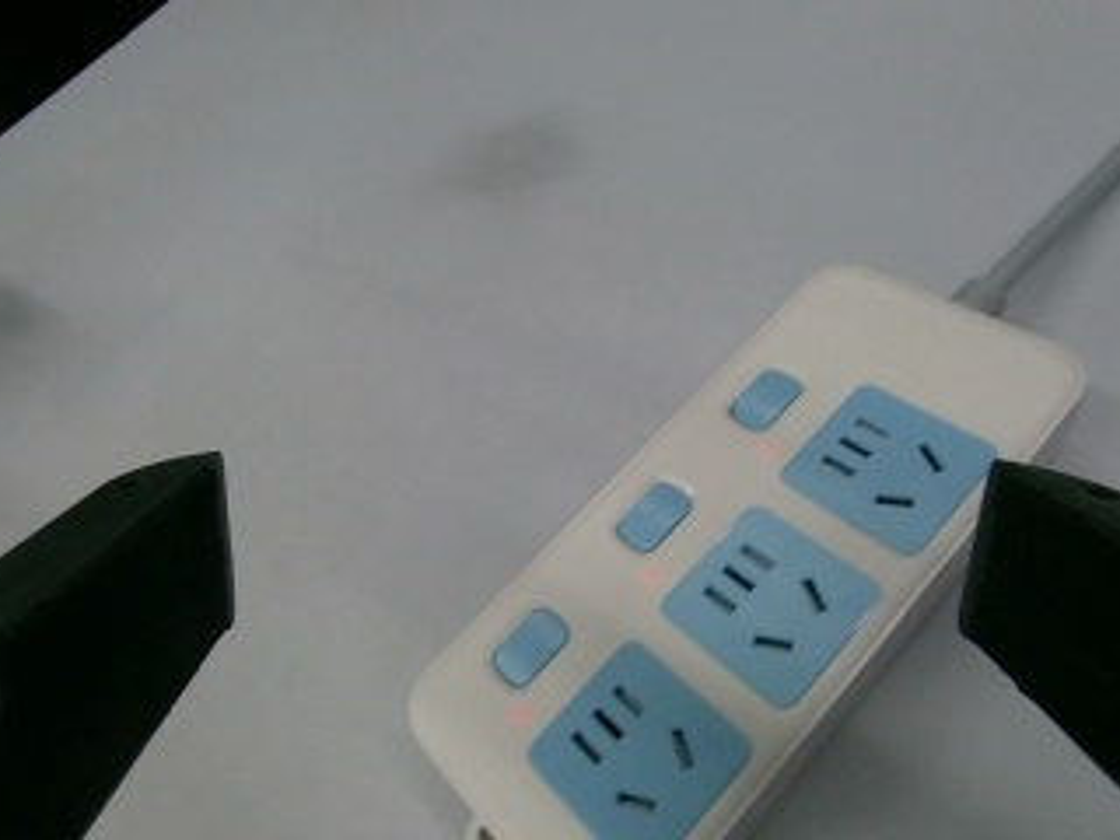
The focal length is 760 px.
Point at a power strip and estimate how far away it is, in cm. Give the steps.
Location: (638, 691)
Edges: (637, 455), (866, 681)
Size in the image = sqrt((866 - 637)^2 + (681 - 455)^2) = 322 px
True size: about 7.0 cm
Depth = focal length * true size / size in the image = 760 * 7.0 / 322 = 16.5 cm
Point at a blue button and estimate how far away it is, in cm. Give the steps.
Location: (537, 642)
Edges: (501, 676), (558, 619)
Size in the image = sqrt((558 - 501)^2 + (676 - 619)^2) = 81 px
True size: about 1.8 cm
Depth = focal length * true size / size in the image = 760 * 1.8 / 81 = 16.9 cm
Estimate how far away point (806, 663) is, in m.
0.151
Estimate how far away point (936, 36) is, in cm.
28.1
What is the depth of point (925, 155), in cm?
25.2
